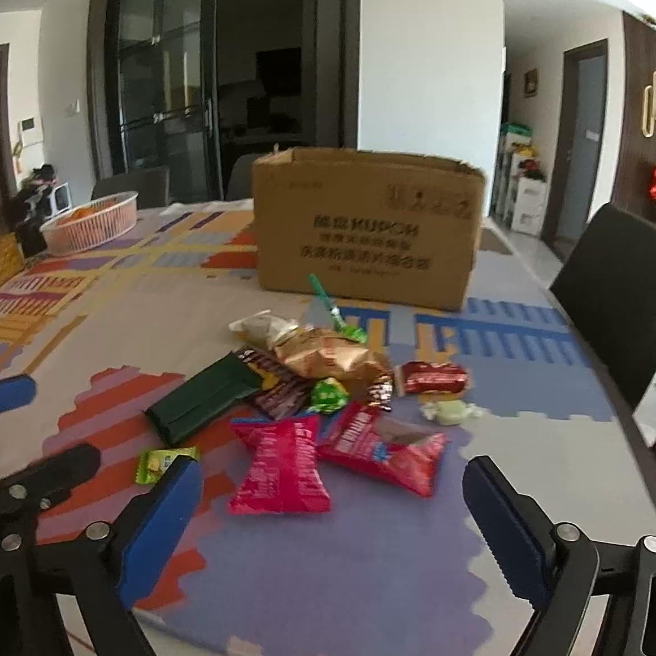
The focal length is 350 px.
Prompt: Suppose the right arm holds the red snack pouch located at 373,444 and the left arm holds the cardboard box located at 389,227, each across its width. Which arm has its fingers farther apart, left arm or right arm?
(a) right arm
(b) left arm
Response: (b) left arm

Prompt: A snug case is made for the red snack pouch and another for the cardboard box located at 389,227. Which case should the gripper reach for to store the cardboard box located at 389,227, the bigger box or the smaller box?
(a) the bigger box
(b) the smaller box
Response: (a) the bigger box

